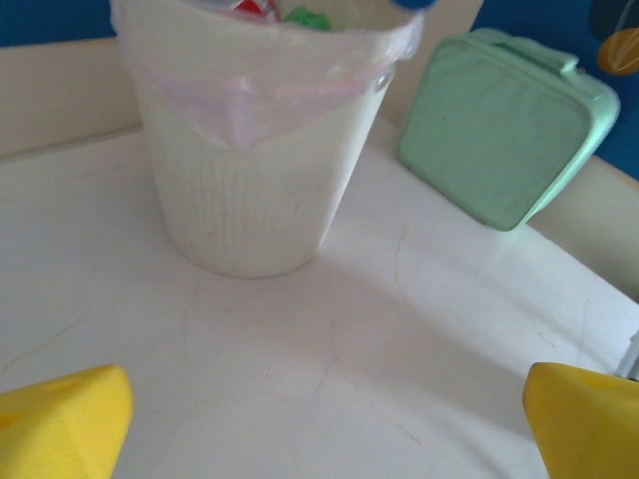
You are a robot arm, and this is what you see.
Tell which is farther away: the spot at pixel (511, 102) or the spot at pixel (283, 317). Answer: That's the spot at pixel (511, 102).
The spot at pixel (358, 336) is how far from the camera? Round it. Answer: The spot at pixel (358, 336) sits about 45 cm away.
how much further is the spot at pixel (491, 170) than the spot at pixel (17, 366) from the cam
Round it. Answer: by 23 cm
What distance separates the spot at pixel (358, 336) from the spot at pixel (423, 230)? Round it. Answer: Best guess: 22 cm.
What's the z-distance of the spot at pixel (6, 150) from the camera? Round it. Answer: Close to 54 cm.
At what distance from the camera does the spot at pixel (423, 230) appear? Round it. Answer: Around 60 cm.
